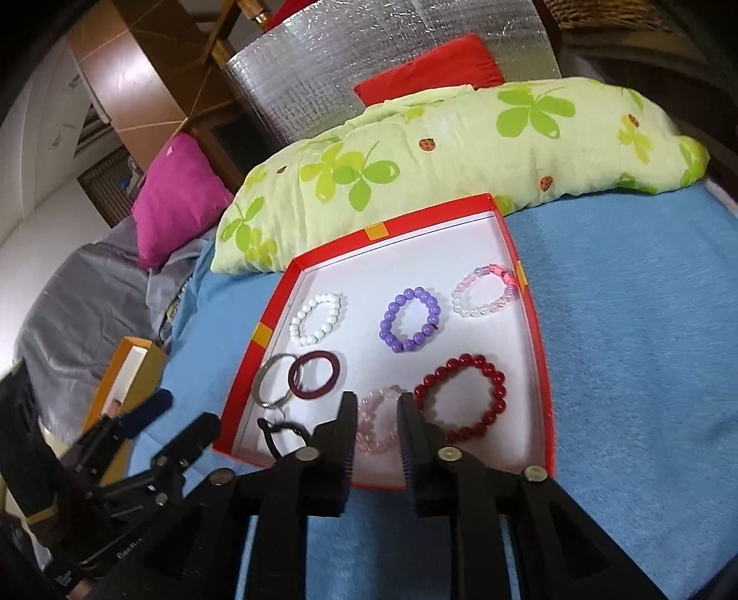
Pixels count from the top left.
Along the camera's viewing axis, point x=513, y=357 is 173mm out.
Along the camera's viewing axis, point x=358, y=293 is 291mm out.
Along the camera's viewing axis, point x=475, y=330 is 200mm out.
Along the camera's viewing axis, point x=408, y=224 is 305mm out.
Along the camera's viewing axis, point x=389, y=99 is 613mm out.
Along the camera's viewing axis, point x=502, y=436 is 147mm out.
